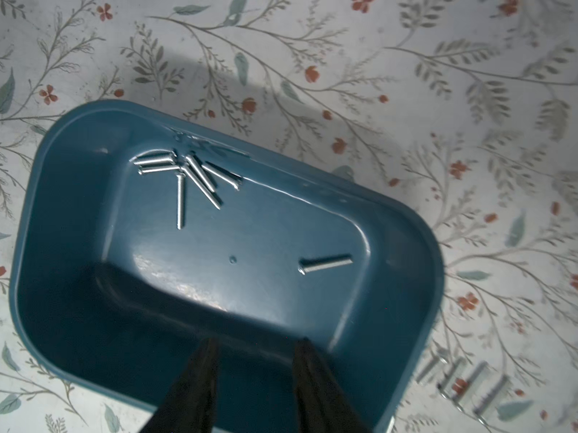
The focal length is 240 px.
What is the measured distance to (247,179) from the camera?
0.20m

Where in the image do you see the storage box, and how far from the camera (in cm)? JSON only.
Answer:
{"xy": [406, 285], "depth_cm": 18.1}

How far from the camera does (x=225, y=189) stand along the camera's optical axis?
7.62 inches

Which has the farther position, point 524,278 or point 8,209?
point 524,278

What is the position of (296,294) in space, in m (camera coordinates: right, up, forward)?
(0.005, -0.062, 0.213)

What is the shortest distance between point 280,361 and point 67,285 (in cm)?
17.9

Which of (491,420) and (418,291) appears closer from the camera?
(418,291)

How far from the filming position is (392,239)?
0.20 metres

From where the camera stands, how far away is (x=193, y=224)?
7.66 inches

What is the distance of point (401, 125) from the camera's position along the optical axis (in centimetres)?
20.7

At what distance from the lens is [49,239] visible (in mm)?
138

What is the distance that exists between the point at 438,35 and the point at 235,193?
0.636ft

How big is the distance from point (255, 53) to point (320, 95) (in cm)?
5.9

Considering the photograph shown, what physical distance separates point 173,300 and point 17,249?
109 millimetres

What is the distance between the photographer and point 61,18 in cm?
16.5

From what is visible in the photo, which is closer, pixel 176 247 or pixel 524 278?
pixel 176 247

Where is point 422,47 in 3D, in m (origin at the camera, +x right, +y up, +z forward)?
(0.101, 0.122, 0.201)

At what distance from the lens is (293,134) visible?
198 millimetres
